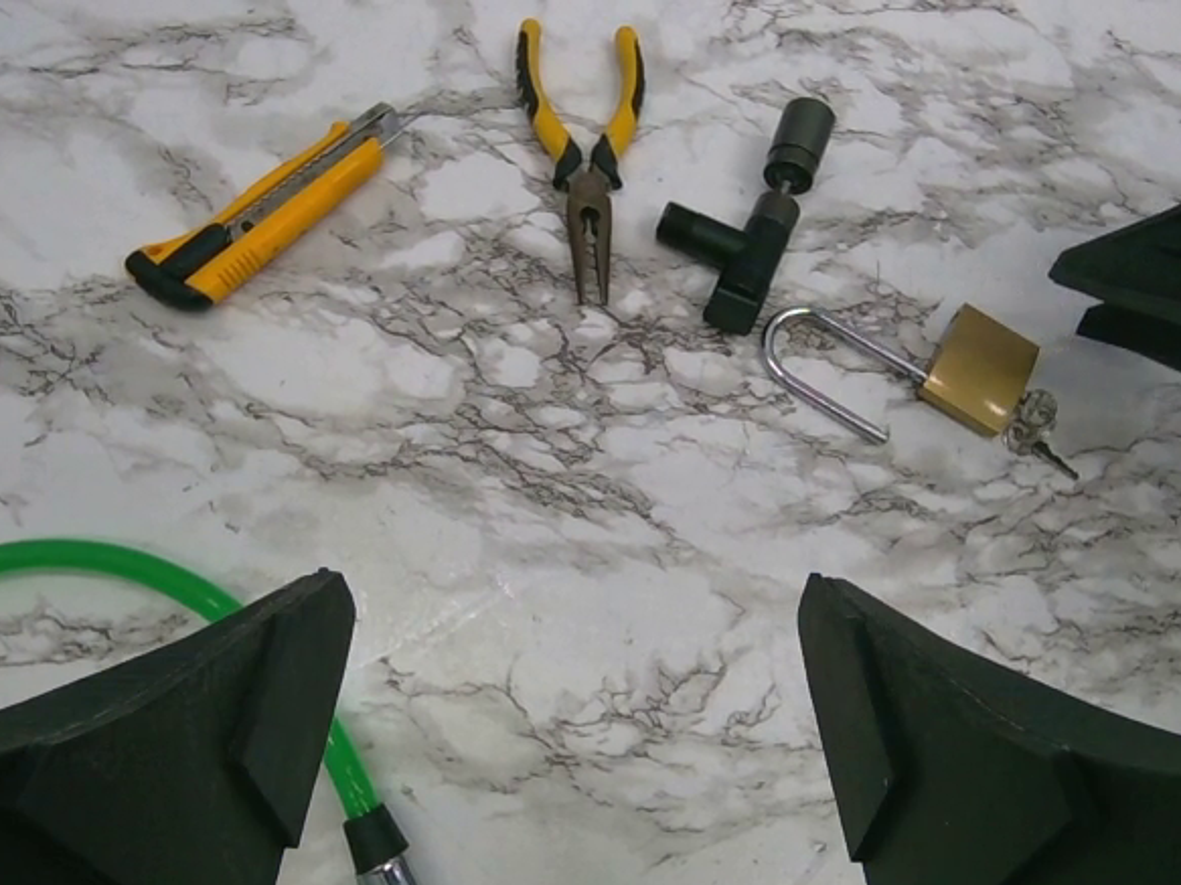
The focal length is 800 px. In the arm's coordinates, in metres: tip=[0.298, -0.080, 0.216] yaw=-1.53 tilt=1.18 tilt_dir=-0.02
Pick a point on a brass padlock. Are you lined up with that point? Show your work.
Brass padlock: pixel (975, 379)
Going straight down, the gripper lands at: (526, 679)
Gap right in the image ≈ 0.216 m
Gap up in the image ≈ 0.144 m
Image right, in the arm's axes = (cos(yaw), sin(yaw)) = (cos(-1.53), sin(-1.53)) = (0.041, -0.999)
Image up, in the arm's axes = (-sin(yaw), cos(yaw)) = (0.999, 0.041)
Move = gap right × image right + gap up × image up = 0.216 × (0.041, -0.999) + 0.144 × (0.999, 0.041) = (0.153, -0.210) m
New position = tip + move = (0.298, -0.080) + (0.153, -0.210) = (0.451, -0.290) m
Distance to move = √(0.153² + (-0.210)²) = 0.260 m
Lined up (within 0.02 m)? 0.260 ≥ 0.02, so no
